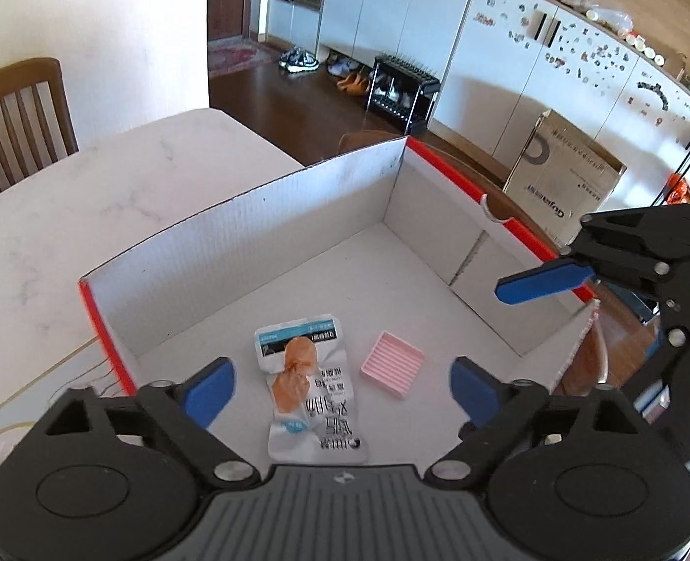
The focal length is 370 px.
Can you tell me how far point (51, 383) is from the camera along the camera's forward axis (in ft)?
0.731

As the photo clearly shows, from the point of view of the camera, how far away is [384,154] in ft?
0.959

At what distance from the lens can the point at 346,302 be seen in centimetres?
31.2

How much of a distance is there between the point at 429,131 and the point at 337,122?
54.4 centimetres

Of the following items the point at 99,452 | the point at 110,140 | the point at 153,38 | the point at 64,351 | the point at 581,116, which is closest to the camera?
the point at 99,452

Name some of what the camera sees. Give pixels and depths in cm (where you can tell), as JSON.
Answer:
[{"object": "silver snack pouch", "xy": [310, 388]}, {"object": "white cardboard box", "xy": [327, 200], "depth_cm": 28.5}]

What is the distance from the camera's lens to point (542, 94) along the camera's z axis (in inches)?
51.99

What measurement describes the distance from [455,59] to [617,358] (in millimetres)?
1621

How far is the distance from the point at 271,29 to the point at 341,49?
2.694 feet

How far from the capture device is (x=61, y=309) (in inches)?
10.24

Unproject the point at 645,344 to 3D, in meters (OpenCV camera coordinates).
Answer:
(1.437, 0.325, 1.296)

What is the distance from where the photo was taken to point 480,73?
149.2cm

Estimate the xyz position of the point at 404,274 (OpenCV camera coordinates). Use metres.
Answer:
(0.055, -0.005, 0.334)

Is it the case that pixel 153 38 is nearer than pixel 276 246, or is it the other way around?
pixel 276 246

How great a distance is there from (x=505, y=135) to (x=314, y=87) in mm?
1154

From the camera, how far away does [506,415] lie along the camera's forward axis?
2.90 inches

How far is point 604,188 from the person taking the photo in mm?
1185

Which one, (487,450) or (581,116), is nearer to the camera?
(487,450)
